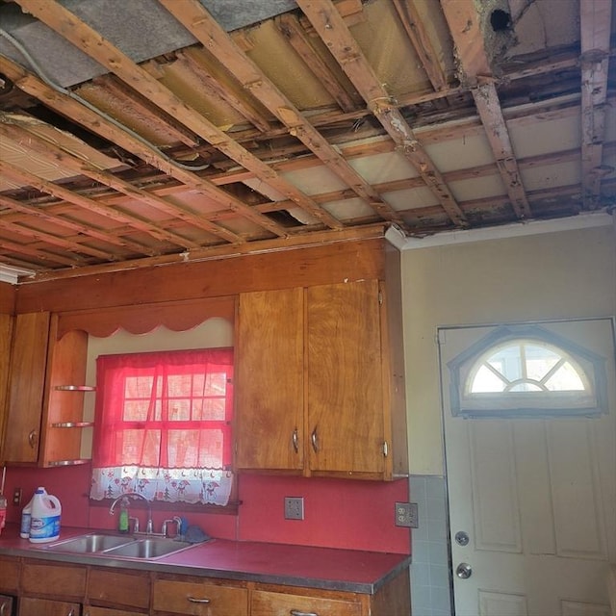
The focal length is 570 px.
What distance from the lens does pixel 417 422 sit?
9.78 feet

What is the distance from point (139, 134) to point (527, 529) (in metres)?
2.40

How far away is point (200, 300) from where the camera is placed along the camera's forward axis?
339 centimetres

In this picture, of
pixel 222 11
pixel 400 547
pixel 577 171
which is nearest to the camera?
pixel 222 11

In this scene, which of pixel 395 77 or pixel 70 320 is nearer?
pixel 395 77

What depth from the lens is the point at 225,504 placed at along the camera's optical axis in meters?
3.25

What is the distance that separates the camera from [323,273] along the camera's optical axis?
10.1ft

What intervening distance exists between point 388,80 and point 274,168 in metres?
0.65

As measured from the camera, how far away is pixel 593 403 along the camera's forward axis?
266cm

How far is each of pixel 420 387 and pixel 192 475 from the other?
1429 mm

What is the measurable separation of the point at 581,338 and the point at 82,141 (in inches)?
91.9

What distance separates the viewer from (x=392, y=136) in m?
1.99

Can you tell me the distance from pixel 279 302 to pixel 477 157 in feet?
4.41

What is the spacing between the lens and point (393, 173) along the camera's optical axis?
240 cm

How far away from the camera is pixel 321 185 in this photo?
8.20 ft

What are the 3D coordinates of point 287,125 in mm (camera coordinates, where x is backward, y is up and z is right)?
(-1872, 596, -68)

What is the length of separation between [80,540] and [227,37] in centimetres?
298

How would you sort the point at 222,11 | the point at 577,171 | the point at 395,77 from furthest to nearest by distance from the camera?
1. the point at 577,171
2. the point at 395,77
3. the point at 222,11

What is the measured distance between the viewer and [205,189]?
236cm

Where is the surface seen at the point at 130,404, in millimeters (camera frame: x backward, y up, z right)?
(-3637, -614, -1126)

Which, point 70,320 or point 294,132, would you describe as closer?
point 294,132

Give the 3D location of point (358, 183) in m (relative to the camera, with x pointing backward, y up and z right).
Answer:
(-2.38, 0.52, 0.21)

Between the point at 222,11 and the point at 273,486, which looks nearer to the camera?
the point at 222,11
